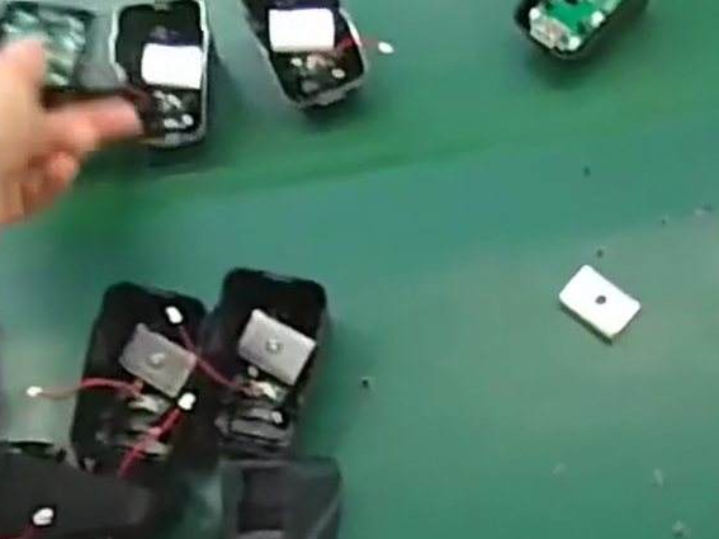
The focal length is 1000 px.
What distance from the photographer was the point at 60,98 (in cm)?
46.9

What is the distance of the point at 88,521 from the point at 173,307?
8.2 centimetres

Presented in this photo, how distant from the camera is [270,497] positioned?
37.5 centimetres

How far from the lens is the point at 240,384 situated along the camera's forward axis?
415 mm

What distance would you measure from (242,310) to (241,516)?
82 millimetres

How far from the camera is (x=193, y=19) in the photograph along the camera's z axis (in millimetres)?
485

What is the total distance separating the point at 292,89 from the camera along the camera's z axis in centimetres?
47.6

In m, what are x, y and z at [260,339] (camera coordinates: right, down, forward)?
(-0.037, 0.028, 0.411)

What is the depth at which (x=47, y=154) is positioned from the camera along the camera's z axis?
41.4 cm

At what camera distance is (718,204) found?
0.424 m

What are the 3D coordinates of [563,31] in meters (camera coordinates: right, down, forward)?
(0.098, -0.113, 0.462)

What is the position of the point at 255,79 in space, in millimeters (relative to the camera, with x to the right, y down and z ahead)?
(-49, -96, 515)

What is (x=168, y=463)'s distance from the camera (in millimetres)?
410

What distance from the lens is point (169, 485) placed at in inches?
16.13
